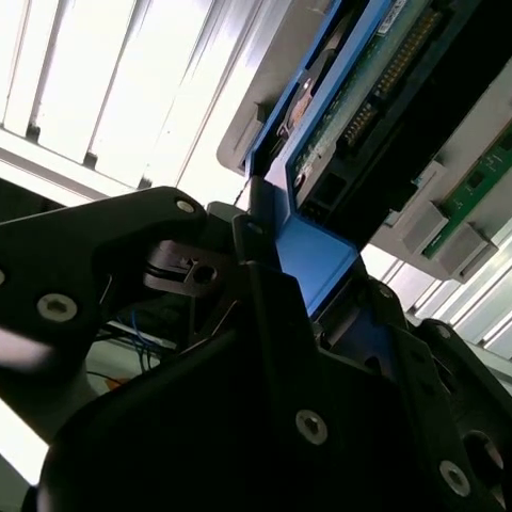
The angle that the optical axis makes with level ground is 58°.
